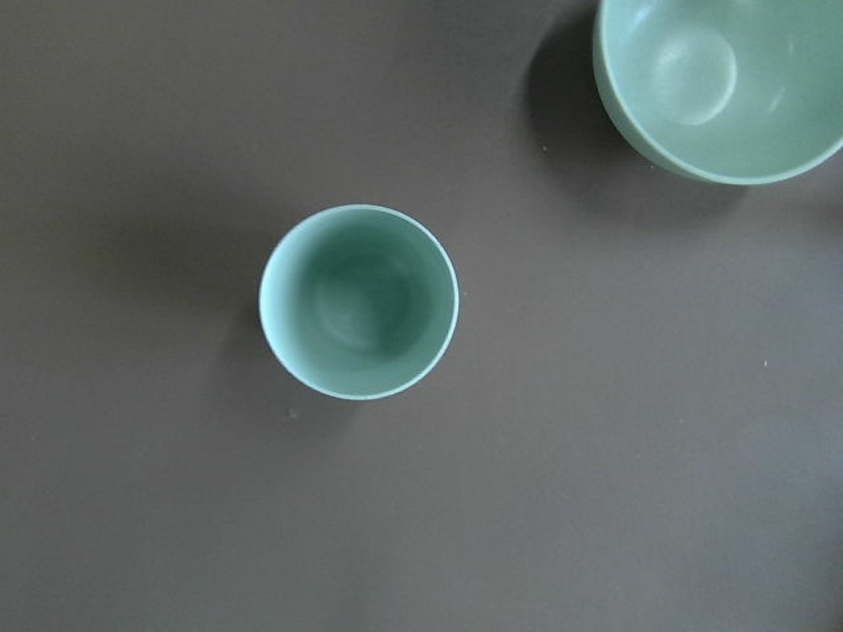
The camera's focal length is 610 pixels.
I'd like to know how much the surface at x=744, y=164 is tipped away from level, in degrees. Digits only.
62
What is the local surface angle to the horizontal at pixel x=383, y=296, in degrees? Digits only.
1
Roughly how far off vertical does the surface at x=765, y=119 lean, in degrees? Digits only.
39
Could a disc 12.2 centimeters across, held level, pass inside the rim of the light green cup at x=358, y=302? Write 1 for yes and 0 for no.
0
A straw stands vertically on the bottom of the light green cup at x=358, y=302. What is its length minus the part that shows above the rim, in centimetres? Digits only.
8.4
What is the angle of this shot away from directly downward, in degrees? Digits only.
4
